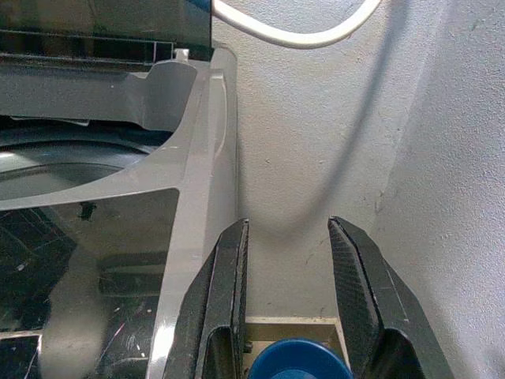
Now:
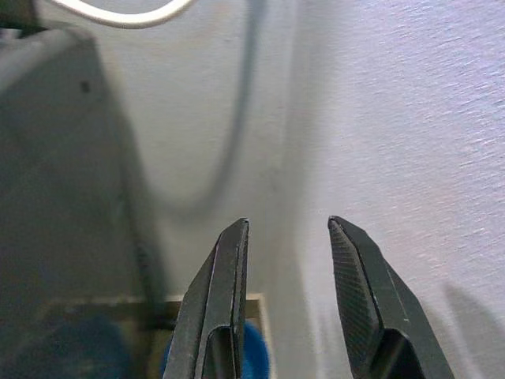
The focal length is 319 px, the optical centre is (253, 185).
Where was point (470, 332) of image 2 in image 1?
out of view
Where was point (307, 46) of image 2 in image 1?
[461, 69]
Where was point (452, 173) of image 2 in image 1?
out of view
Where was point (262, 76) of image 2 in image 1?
[386, 96]
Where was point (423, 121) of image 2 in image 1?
out of view
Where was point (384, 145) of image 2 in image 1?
out of view
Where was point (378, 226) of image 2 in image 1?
out of view
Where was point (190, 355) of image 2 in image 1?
on the gripper
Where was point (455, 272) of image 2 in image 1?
out of view
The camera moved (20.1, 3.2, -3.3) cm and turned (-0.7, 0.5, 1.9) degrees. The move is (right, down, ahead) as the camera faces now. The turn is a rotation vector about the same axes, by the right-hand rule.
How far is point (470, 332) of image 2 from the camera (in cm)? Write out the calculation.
Same point in image 1: out of view, so can't triangulate
Estimated depth ≈ 15.8 cm
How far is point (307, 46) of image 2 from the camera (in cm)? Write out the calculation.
Same point in image 1: (461, 69)
Lens distortion: small
Corrected for the turn = (461, 69) rotated by (0.7, -0.5, -1.9) degrees = (454, 58)
Parallax in x = 454 − 307 = 147 px
Pixels from centre = 454 − 253 = 201 px
Depth = (focal length × move right − pixels from centre × move ahead) / parallax = (319 × 20.1 − 201 × (-3.3)) / 147 = (6411.9 − (-663.3)) / 147 = 7075.2 / 147 = 48.1 cm
